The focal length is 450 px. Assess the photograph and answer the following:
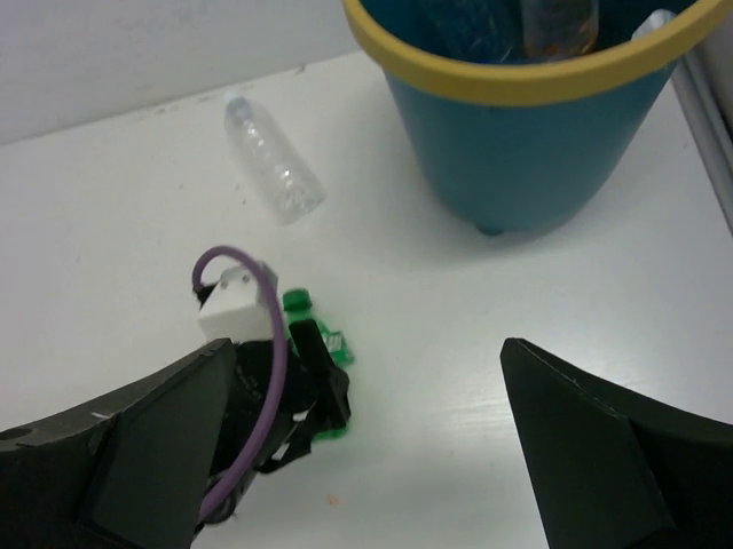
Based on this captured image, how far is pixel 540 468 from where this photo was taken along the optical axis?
0.380 feet

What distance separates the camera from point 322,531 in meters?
0.44

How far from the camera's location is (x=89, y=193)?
0.67 meters

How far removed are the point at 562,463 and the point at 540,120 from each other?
226 millimetres

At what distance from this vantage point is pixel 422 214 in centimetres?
52.6

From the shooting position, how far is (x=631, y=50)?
222 millimetres

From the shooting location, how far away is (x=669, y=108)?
49.5 cm

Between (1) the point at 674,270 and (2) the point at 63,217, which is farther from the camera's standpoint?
(2) the point at 63,217

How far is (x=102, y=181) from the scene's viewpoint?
2.194 ft

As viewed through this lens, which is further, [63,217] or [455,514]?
[63,217]

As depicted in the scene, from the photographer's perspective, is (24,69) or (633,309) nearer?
(633,309)

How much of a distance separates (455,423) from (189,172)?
488mm

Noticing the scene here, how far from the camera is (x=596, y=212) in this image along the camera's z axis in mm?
478

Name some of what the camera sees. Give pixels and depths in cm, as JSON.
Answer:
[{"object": "bin", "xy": [527, 160], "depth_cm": 32.1}]

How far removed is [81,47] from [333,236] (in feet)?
1.41

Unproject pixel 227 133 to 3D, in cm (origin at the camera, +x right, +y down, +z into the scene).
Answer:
(-20.7, -20.7, 64.1)

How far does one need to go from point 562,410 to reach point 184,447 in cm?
9.0

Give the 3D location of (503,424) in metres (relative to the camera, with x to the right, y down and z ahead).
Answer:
(0.126, 0.142, 0.432)
